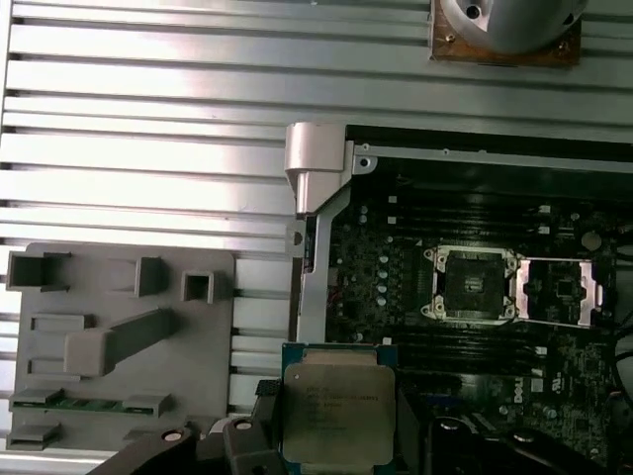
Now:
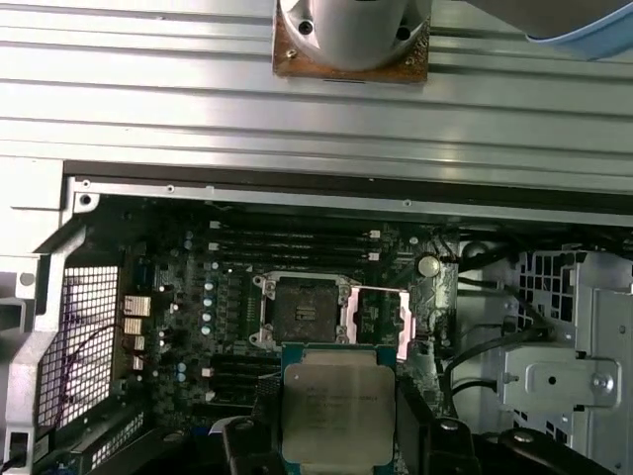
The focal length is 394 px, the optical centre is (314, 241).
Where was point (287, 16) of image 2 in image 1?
[454, 1]
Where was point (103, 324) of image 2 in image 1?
hidden
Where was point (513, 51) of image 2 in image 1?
out of view
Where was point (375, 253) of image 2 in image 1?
[545, 227]
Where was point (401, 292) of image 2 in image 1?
[581, 262]
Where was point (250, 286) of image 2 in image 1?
[421, 259]
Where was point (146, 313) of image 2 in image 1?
[335, 283]
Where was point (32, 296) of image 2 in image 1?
[300, 255]
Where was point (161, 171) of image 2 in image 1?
[435, 136]
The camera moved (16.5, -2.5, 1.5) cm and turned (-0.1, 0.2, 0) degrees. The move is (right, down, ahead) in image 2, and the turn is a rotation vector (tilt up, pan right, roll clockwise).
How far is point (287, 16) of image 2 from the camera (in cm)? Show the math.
In image 1: (454, 1)
Lens distortion: small
Corrected for the turn = (454, 1) rotated by (0.1, -0.2, 0) degrees = (453, 0)
Parallax in x = 453 - 287 = 166 px
Pixels from centre = 453 - 314 = 139 px
Depth = (focal length * move right - pixels from centre * move ahead) / parallax = (394 * 16.5 - 139 * 1.5) / 166 = (6501 - 208.5) / 166 = 6292.5 / 166 = 37.9 cm
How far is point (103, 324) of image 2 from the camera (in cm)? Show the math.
In image 1: hidden, so can't triangulate
Estimated depth: about 31.7 cm
